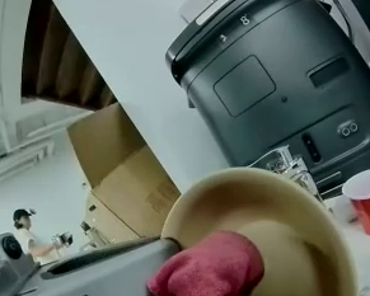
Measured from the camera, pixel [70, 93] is 2279 mm away.
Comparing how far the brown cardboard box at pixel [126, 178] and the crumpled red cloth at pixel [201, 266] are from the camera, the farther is the brown cardboard box.
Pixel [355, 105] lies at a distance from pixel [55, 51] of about 2335 mm.
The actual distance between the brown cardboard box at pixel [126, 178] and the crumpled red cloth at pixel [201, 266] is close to 820 mm.
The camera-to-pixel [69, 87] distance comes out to 2182 mm.
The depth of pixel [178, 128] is 840 mm.
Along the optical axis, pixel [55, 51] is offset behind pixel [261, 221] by 1638 mm.
